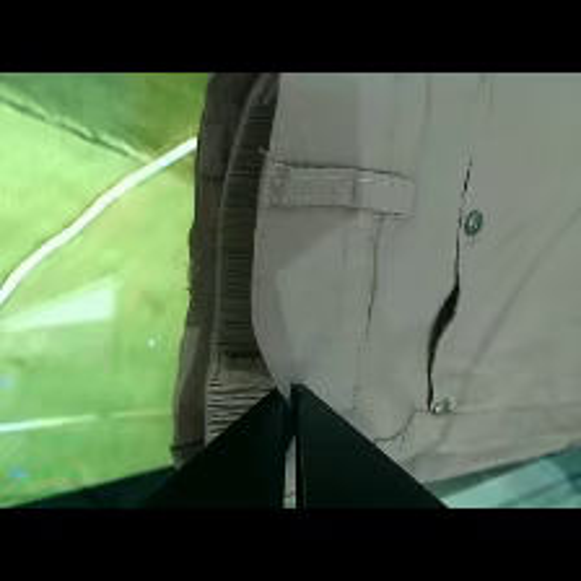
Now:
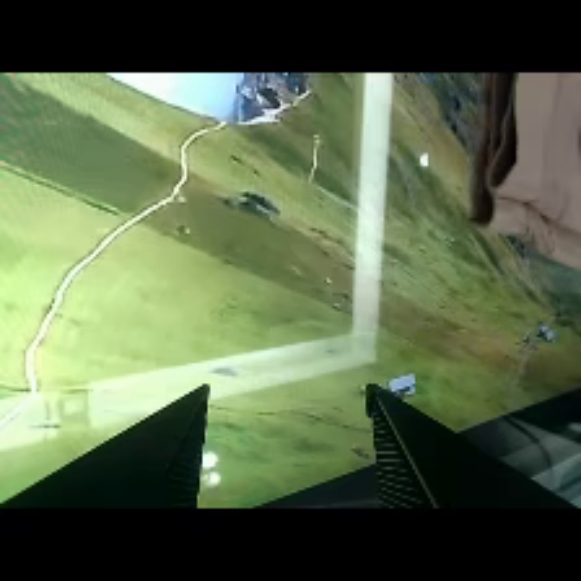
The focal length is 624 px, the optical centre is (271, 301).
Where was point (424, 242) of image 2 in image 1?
out of view
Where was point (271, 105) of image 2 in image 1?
out of view
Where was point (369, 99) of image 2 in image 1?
out of view
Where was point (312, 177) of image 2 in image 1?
out of view
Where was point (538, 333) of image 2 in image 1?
out of view
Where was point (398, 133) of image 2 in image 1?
out of view
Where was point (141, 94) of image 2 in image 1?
out of view
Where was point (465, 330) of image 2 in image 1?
out of view
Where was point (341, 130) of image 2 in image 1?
out of view
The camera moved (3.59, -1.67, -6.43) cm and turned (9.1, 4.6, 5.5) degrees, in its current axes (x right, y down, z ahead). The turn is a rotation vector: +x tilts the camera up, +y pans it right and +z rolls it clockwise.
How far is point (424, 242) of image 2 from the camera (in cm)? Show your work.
In image 1: out of view, so can't triangulate
Depth: about 37.5 cm
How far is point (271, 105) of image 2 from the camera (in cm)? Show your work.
In image 1: out of view, so can't triangulate
Depth: about 29.6 cm
